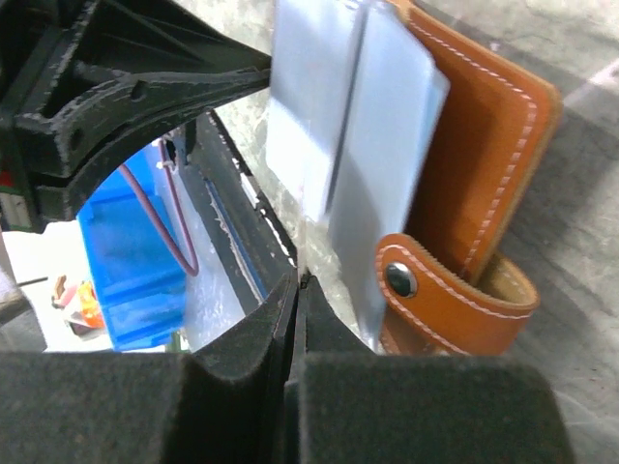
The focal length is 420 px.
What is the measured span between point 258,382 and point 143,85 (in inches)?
5.46

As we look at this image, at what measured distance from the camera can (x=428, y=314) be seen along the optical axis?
0.100 meters

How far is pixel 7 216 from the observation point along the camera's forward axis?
154 mm

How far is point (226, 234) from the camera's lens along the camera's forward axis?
0.344 meters

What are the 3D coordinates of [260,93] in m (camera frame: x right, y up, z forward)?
(-0.028, 0.079, 0.239)

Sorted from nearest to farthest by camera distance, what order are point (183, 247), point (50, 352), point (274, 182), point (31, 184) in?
point (50, 352)
point (31, 184)
point (274, 182)
point (183, 247)

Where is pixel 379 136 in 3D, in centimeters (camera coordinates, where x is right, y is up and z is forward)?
(2.1, 2.8, 12.4)

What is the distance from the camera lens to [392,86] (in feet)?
0.378

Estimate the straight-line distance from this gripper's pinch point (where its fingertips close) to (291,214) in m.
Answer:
0.094

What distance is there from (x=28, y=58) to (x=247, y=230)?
18.7 centimetres

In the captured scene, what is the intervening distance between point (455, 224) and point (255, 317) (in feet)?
0.178

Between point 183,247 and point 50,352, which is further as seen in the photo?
point 183,247

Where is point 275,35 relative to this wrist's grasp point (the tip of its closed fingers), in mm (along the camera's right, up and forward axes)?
(-11, 103, 31)

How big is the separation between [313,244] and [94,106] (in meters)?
0.120

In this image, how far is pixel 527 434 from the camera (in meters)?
0.029

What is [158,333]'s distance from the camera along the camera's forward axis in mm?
685

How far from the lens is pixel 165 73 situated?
0.163 m

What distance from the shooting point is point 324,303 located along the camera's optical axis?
113mm

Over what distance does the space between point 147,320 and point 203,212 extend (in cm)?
30.8

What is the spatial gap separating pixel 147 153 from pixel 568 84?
607 millimetres

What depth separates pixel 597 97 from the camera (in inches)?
3.46

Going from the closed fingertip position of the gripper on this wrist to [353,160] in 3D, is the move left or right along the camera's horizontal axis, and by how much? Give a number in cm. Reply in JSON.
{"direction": "right", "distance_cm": 1.9}

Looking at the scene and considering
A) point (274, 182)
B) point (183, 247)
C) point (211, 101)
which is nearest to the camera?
point (211, 101)

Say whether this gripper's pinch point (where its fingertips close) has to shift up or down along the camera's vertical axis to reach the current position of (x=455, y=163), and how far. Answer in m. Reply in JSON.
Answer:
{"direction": "up", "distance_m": 0.035}

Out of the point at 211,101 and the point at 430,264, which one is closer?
the point at 430,264

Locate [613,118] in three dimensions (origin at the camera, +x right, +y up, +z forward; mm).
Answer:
(64, 24, 86)
